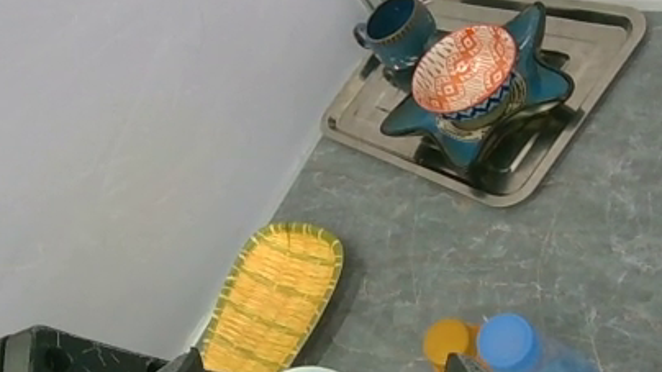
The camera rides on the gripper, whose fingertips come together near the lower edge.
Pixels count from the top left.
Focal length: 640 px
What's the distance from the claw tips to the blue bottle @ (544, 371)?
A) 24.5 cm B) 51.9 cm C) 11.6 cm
A)
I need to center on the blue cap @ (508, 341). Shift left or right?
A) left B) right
B)
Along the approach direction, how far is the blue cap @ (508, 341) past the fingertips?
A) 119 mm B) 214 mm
A)
